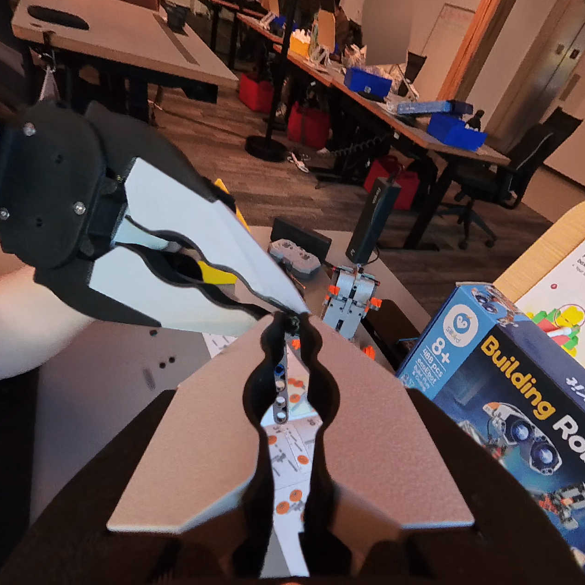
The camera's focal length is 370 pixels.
| more distant: the spot at pixel <76, 46> or the spot at pixel <246, 502> | spot at pixel <76, 46> |
| the spot at pixel <334, 137> depth (from camera) (metres) | 3.8 |
| the spot at pixel <102, 23> z distance from camera (metres) | 1.8 |
